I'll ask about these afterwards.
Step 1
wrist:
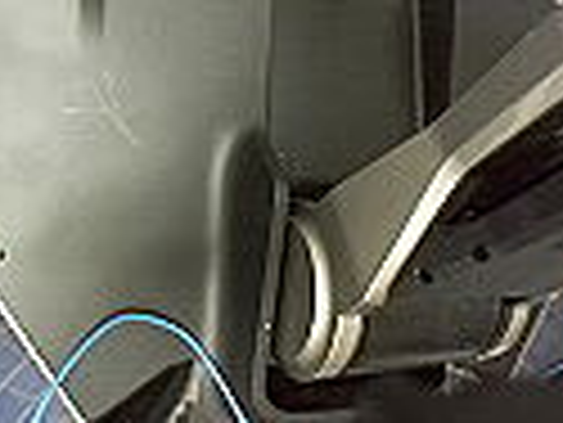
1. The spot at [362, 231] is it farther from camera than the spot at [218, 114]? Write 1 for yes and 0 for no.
0
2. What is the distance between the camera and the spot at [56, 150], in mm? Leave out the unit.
256
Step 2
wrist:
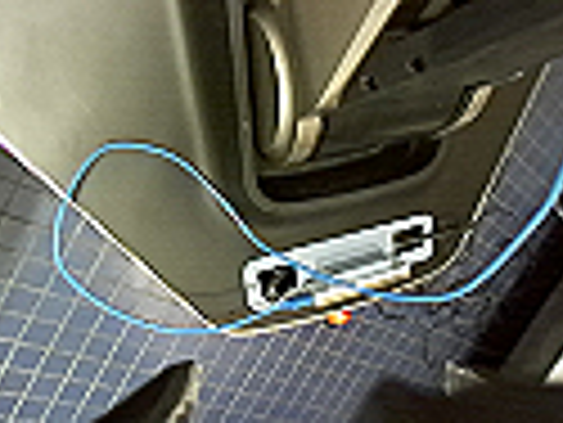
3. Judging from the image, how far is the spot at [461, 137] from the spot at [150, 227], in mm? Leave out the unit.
335
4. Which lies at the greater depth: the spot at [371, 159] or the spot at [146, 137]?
spot at [371, 159]
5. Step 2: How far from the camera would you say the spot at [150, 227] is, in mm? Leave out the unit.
333
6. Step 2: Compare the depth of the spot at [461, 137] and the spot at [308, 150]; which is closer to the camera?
spot at [308, 150]
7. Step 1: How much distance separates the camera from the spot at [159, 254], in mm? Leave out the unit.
285
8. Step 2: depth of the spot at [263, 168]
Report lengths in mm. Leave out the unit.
360
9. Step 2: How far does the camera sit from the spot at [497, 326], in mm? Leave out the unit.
1196
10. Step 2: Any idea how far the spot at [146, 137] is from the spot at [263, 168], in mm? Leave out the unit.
103
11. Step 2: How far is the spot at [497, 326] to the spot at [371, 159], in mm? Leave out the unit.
1005
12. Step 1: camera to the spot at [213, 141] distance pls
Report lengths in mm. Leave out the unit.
300
